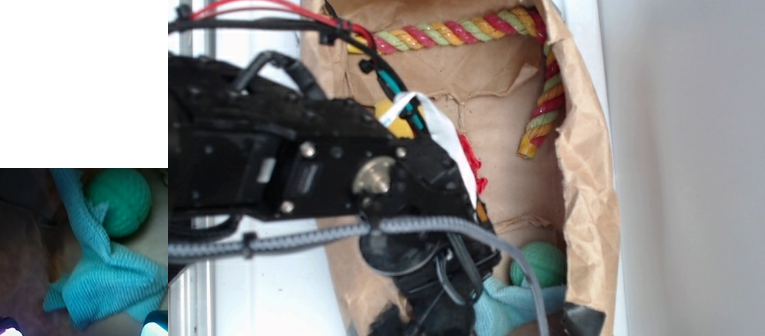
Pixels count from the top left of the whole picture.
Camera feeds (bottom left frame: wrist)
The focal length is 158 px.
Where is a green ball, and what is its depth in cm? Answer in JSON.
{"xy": [121, 199], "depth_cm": 8.6}
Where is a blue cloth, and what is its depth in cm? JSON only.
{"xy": [113, 286], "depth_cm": 9.4}
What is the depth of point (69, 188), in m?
0.09
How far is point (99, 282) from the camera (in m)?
0.10
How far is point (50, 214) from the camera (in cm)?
12.8
